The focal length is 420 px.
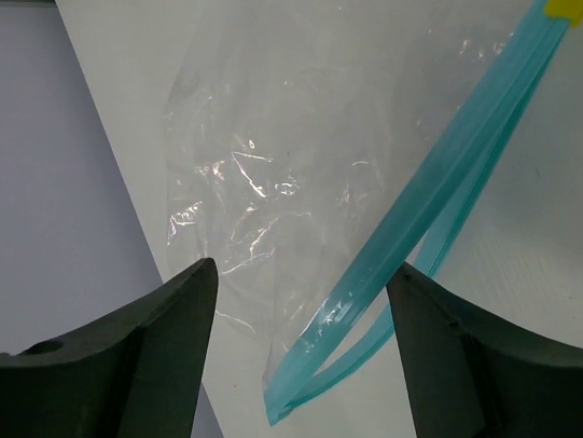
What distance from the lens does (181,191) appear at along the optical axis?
1.270 feet

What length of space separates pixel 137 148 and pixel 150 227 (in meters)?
0.091

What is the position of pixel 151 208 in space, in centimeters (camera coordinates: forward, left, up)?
(46.4, 15.2, 1.1)

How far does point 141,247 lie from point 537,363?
532 mm

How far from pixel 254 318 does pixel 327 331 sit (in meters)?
0.209

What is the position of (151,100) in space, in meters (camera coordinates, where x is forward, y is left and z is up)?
(0.383, 0.126, 0.106)

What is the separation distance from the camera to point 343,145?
8.49 inches

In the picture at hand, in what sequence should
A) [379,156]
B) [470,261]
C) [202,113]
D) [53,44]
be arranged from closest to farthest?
[470,261] < [379,156] < [202,113] < [53,44]

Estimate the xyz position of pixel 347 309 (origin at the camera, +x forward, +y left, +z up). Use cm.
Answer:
(14.2, -1.9, -3.0)

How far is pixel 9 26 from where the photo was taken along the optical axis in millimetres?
516

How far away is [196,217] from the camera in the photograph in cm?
37.8

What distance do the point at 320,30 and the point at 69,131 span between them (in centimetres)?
43.2

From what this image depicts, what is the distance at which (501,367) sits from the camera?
0.212 feet

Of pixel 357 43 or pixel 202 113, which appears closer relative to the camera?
pixel 357 43

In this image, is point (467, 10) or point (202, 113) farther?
point (202, 113)

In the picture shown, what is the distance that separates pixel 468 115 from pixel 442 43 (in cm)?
4.2

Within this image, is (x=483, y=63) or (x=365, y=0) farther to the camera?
(x=365, y=0)

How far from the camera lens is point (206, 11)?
0.276 meters

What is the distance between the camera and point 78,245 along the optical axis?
507mm

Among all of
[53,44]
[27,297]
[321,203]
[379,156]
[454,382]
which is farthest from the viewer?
[53,44]

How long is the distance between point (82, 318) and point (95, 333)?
46.7cm

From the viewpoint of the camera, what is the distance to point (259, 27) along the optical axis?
9.44 inches

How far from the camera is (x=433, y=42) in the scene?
162 mm
